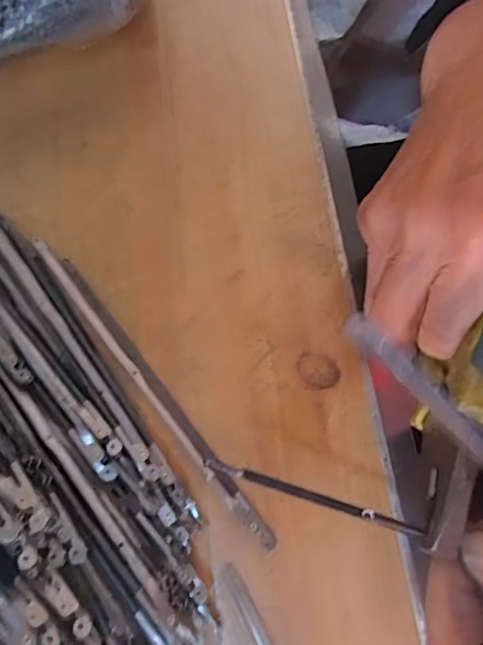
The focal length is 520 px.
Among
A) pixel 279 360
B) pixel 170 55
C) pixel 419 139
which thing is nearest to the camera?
pixel 419 139

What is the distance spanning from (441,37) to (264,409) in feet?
0.574

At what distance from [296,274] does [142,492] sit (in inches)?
5.08

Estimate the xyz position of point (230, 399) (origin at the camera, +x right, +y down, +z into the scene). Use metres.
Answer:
(-0.005, 0.036, 0.246)

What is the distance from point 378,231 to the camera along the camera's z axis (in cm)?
21.0

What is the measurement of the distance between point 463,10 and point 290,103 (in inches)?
4.40

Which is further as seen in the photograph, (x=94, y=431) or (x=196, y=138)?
(x=196, y=138)

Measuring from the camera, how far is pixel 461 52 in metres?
0.212

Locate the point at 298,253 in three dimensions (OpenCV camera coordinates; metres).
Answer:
(0.029, -0.036, 0.272)

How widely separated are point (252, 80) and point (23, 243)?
0.545 feet

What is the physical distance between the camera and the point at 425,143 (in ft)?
0.682

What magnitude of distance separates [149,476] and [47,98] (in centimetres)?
22.3

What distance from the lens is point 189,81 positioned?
31.6cm

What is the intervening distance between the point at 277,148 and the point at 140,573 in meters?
0.224

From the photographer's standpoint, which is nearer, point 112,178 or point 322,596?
point 322,596

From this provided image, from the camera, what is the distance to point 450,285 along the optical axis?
0.614 feet

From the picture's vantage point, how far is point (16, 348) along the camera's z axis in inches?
9.21

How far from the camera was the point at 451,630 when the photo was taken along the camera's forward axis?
15.9cm

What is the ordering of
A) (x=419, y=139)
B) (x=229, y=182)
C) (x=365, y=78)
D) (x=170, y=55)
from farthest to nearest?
1. (x=365, y=78)
2. (x=170, y=55)
3. (x=229, y=182)
4. (x=419, y=139)

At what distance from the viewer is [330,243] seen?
27.4cm

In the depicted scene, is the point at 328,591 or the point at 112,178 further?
the point at 112,178

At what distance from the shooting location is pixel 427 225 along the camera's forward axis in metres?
0.186

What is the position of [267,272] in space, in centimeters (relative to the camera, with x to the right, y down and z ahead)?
(1.3, -2.5, 26.8)
